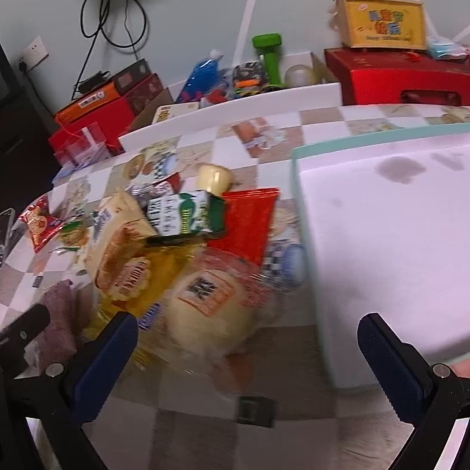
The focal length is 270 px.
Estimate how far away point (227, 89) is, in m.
0.56
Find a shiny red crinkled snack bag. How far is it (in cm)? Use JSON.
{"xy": [43, 226], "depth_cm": 34.1}
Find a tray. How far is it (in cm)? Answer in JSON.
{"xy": [445, 230], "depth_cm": 17.9}
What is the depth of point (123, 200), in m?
0.22
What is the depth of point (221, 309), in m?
0.15
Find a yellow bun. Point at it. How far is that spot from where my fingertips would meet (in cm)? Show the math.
Where the fingertips would meet: at (247, 309), depth ≈ 12.9 cm
Yellow bun: at (215, 333), depth ≈ 14.5 cm
Ahead = object depth − fingertip depth = 14.5 − 12.9 = 1.6 cm
Right of the fingertips ≈ -1.8 cm
Down from the fingertips ≈ 2.0 cm
Straight-line distance = √(ahead² + right² + down²) = √(1.6² + (-1.8)² + 2.0²) = 3.1 cm
